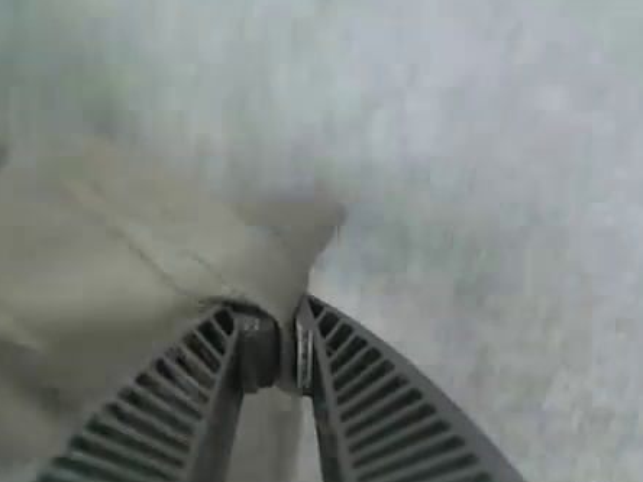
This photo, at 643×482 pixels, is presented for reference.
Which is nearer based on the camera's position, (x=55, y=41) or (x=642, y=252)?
(x=55, y=41)

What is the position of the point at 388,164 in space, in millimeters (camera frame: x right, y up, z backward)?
(40, 46, -386)

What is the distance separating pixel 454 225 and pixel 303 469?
0.162 m

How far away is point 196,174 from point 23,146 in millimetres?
89

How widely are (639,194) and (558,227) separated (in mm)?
65

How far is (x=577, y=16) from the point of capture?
0.436m

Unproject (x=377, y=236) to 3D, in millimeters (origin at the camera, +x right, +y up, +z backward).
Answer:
(32, 3, -376)

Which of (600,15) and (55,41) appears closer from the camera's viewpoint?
(55,41)

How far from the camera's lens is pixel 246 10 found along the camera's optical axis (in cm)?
38.5

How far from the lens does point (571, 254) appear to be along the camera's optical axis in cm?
40.0

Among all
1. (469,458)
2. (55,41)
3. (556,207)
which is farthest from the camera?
(556,207)

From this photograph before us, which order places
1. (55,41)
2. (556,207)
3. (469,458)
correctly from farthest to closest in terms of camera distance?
(556,207) > (55,41) > (469,458)

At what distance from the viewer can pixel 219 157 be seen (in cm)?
36.6

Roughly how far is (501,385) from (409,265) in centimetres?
8.5

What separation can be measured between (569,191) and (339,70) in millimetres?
164

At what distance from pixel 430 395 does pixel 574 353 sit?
318 millimetres

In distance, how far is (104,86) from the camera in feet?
1.179

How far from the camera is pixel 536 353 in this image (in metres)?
0.382

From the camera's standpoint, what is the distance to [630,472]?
37.7cm

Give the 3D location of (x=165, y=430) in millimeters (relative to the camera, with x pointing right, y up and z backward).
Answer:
(-22, -26, -94)

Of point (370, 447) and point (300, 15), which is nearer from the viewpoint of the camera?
point (370, 447)

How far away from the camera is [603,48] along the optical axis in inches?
17.14

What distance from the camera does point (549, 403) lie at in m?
0.377
